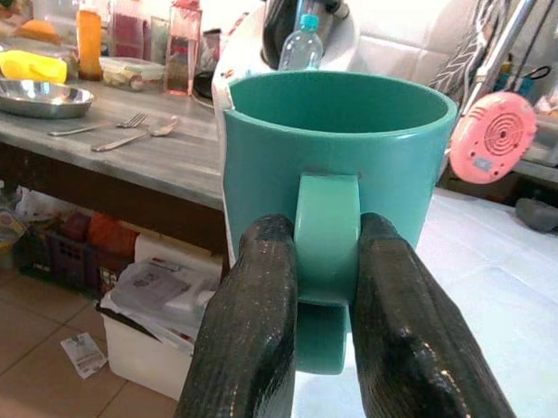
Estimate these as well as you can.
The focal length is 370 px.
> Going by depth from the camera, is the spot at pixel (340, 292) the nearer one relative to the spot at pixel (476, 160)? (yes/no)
yes
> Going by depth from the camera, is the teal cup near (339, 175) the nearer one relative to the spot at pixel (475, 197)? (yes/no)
yes
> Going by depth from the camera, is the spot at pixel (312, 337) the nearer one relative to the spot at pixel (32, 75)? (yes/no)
yes
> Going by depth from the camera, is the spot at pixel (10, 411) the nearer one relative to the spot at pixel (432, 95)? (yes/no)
no
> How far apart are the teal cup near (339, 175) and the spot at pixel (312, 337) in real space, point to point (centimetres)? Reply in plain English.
distance from the teal cup near (339, 175) to the spot at pixel (312, 337) is roughly 4.2 cm
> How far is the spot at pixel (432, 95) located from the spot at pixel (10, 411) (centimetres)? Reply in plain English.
The direct distance between the spot at pixel (432, 95) and the spot at pixel (10, 411) works out to 113.1 cm.
